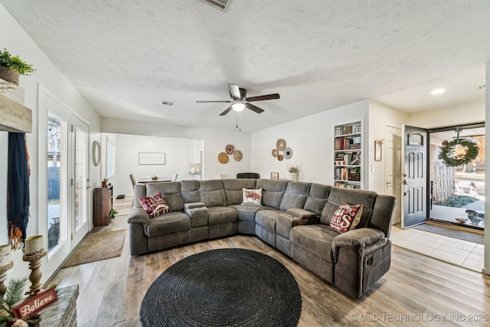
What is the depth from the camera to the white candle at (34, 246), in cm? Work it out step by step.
Edges: (24, 245), (45, 245)
Actual size across the line of sight ≈ 13.1 cm
Apparent size = 45 - 24 = 21 px
Focal length ≈ 180 px
Depth = focal length * actual size / apparent size = 180 * 13.1 / 21 = 112.3 cm
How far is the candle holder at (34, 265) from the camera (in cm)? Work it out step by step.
Edges: (36, 235), (30, 294)
Actual size across the line of sight ≈ 38.1 cm
Apparent size = sqrt((36 - 30)^2 + (294 - 235)^2) = 59 px
Depth = focal length * actual size / apparent size = 180 * 38.1 / 59 = 116.2 cm
